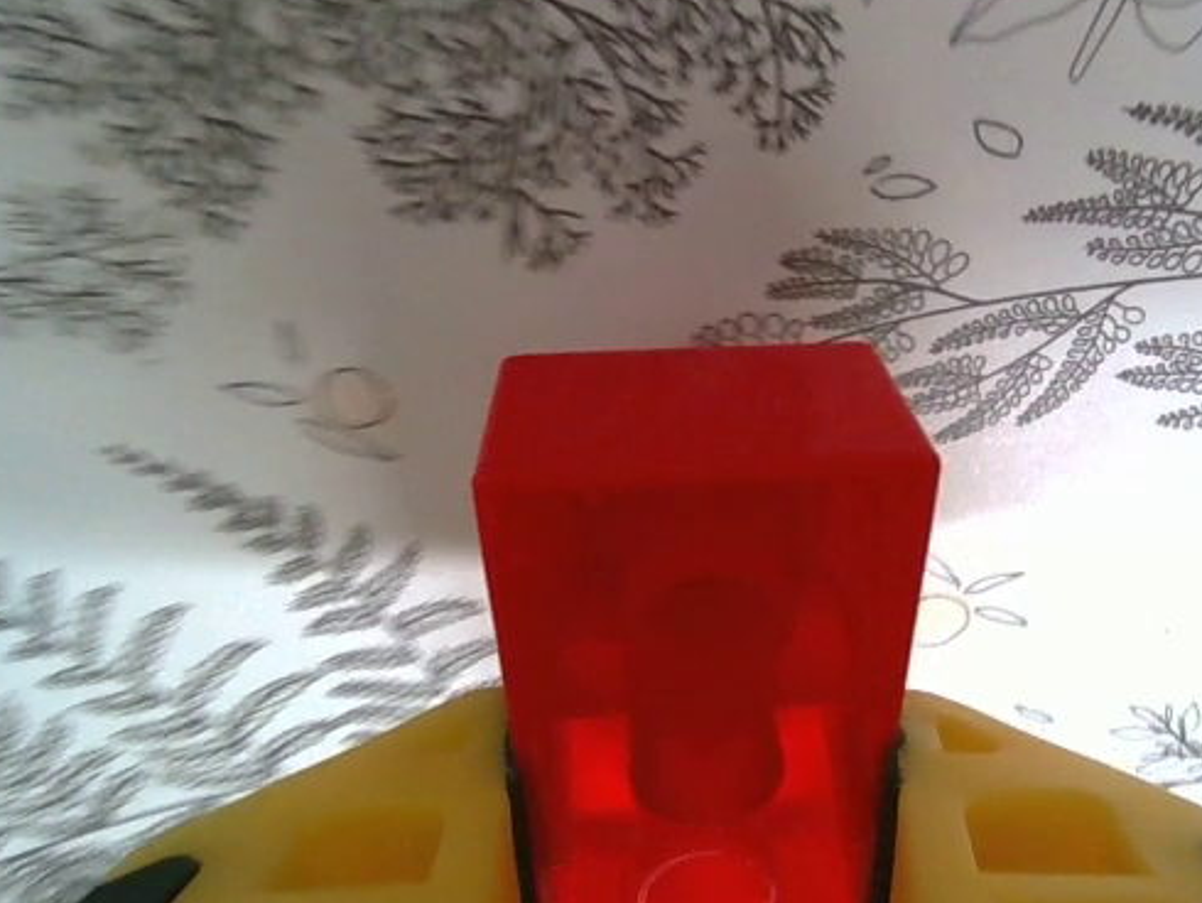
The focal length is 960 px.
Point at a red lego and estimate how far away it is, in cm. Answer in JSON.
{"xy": [705, 518], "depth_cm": 6.5}
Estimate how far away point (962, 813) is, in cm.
6.8
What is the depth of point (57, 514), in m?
0.11
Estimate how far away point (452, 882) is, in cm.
6.4
